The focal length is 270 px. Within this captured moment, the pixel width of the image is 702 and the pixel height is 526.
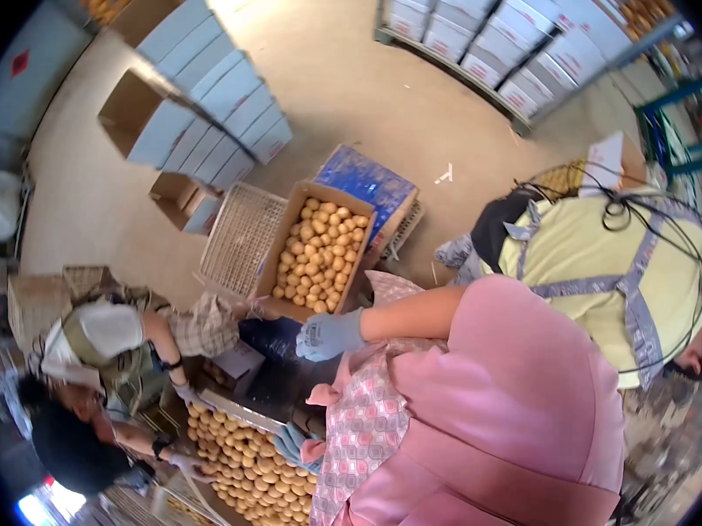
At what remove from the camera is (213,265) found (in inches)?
46.89

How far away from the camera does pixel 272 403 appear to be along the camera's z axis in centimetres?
101.3

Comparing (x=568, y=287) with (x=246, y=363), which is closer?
(x=568, y=287)

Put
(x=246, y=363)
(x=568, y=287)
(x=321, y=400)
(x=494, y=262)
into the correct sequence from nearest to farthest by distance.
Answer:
(x=321, y=400) < (x=568, y=287) < (x=494, y=262) < (x=246, y=363)

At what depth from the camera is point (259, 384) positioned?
102.0 centimetres

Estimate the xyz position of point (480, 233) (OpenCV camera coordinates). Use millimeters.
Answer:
(349, -82, 668)

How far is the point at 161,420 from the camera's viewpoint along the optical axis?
101.8 cm

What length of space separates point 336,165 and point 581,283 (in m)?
0.96

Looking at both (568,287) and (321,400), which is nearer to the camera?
(321,400)

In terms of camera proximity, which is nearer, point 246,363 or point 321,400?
point 321,400

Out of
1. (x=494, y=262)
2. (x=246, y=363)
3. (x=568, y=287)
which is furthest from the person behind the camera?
(x=246, y=363)

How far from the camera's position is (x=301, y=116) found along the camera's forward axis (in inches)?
54.22

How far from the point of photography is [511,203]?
0.60 meters

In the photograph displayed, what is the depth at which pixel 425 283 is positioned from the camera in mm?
1470

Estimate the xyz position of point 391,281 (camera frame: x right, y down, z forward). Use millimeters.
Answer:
(119, 52, 774)

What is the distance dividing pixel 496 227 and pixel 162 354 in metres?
0.97

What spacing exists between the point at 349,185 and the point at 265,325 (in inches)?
26.41

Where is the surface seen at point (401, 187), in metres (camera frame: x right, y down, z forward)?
(0.205, -0.312, 1.063)

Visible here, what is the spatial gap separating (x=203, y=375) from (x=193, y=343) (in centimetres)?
55.2

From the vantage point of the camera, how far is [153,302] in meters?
0.68

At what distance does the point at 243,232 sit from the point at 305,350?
85.5cm

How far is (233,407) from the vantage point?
0.57m

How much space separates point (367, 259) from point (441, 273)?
1.874 ft
